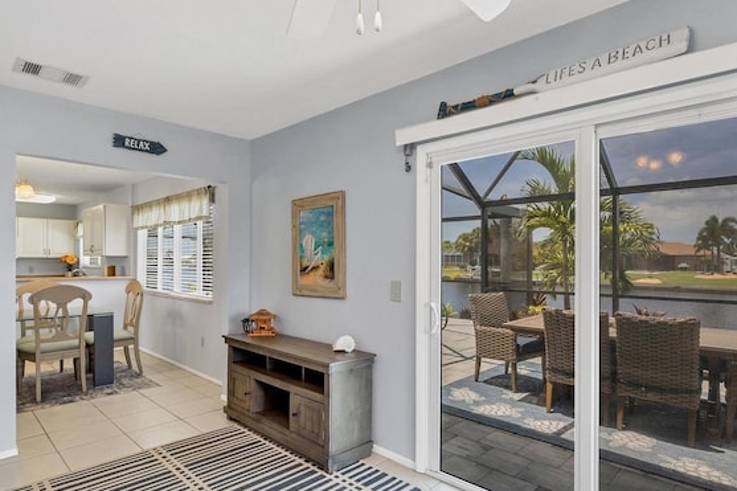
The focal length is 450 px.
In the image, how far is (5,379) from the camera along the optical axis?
309 centimetres

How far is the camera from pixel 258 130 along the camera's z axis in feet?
13.7

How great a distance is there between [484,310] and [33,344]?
456 centimetres

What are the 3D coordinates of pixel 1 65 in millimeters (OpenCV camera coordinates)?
(-2294, -1125, 2814)

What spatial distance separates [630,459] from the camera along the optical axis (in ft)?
6.95

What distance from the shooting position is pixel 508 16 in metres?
2.23

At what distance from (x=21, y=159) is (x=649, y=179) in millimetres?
6372

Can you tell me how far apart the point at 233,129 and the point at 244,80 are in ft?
3.79

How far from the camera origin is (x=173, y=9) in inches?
86.7

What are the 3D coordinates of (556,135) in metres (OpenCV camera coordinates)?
(0.98, -0.57, 2.34)

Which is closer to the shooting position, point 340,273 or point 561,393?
point 561,393

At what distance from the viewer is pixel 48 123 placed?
3288 millimetres

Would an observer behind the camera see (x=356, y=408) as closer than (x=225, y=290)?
Yes

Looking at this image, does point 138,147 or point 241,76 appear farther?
point 138,147

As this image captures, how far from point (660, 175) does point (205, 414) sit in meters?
3.85

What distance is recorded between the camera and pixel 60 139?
10.9 feet

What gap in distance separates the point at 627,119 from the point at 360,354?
2.16 meters

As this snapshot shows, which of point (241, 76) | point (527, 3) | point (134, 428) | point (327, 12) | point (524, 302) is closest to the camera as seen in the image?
point (327, 12)

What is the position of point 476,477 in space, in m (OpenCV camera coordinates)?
(0.66, 1.41, 2.68)

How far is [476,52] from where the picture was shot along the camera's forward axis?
2.62 m

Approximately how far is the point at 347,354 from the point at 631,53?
7.90ft

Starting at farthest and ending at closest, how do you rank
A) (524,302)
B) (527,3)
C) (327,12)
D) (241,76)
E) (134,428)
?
(134,428) > (241,76) > (524,302) > (527,3) > (327,12)

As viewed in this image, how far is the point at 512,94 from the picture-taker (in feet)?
7.94
